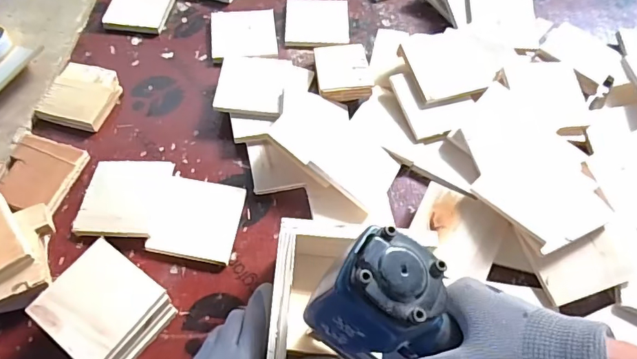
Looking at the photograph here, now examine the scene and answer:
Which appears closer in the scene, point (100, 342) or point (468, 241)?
point (100, 342)

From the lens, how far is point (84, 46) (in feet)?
2.094

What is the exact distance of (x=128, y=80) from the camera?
0.612 m

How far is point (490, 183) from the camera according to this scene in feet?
1.757

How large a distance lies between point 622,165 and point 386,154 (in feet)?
0.849

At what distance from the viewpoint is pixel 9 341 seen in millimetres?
438

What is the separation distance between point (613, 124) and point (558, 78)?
82mm

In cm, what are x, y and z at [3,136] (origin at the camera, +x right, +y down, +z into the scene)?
(-38.7, -5.3, 55.1)

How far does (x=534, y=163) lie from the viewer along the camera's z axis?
549 mm

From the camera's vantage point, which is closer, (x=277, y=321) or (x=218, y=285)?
(x=277, y=321)

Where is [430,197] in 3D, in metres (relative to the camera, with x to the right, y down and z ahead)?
(0.122, 0.019, 0.529)

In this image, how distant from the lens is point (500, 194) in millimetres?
526

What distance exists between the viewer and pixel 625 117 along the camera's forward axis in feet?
1.968

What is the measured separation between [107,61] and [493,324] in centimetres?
57.5

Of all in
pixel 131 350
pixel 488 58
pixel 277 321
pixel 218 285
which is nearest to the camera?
pixel 277 321

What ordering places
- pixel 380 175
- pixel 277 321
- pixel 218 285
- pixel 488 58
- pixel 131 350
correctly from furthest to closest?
pixel 488 58 > pixel 380 175 > pixel 218 285 > pixel 131 350 > pixel 277 321

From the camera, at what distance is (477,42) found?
2.068 ft

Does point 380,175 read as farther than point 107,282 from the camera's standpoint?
Yes

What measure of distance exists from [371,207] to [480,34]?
294 mm

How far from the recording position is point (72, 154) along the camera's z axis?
1.752 ft

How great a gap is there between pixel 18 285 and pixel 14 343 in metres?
0.059

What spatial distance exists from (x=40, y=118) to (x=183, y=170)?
0.201 m

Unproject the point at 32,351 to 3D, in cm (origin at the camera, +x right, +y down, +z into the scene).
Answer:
(-27.6, 16.5, 43.8)
